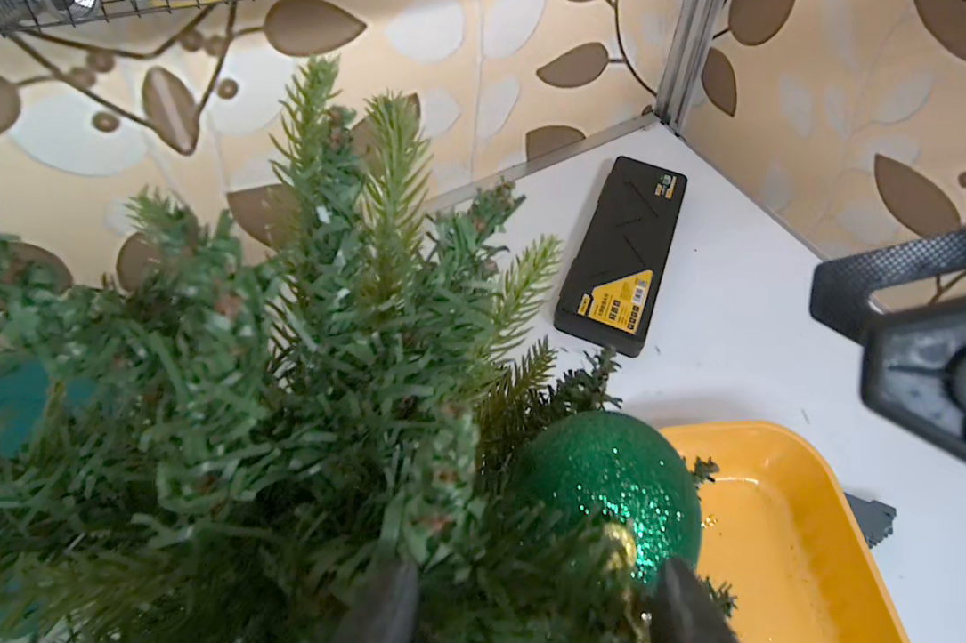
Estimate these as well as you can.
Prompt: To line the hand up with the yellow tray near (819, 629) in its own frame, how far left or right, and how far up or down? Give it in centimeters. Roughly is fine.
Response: 20 to the right, then 33 down

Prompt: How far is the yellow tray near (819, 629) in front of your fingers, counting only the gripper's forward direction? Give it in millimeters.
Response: 203

